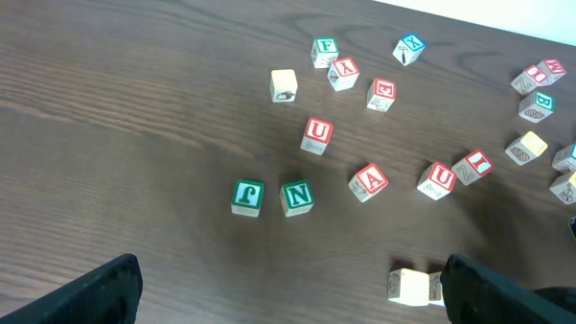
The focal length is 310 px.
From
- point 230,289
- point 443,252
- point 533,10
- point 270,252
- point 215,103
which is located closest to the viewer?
point 230,289

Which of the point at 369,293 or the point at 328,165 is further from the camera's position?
the point at 328,165

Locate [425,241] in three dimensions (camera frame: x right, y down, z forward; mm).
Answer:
(161, 93, 364)

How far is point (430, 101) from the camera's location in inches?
18.10

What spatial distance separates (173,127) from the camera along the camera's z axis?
0.385 metres

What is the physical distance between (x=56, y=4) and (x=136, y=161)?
0.957 ft

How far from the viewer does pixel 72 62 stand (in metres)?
0.407

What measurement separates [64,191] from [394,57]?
480 millimetres

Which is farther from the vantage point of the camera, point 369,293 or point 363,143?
point 363,143

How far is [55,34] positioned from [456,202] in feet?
1.902

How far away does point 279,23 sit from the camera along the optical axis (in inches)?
19.23

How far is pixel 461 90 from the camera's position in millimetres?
478

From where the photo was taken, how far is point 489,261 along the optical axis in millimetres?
363

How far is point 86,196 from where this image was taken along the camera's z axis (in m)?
0.335

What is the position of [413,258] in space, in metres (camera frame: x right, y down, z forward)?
(0.143, 0.110, 0.353)

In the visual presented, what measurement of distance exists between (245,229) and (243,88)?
193 mm

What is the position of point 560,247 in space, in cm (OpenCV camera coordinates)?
(34.0, 10.7, 38.3)

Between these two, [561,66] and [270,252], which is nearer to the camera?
[270,252]

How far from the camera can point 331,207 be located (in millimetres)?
366

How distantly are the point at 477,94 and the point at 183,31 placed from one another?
0.457 meters

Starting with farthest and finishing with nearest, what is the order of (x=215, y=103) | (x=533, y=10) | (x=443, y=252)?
(x=533, y=10)
(x=215, y=103)
(x=443, y=252)

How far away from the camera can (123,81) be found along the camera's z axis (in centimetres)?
40.4

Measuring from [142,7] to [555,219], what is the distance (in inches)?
25.60
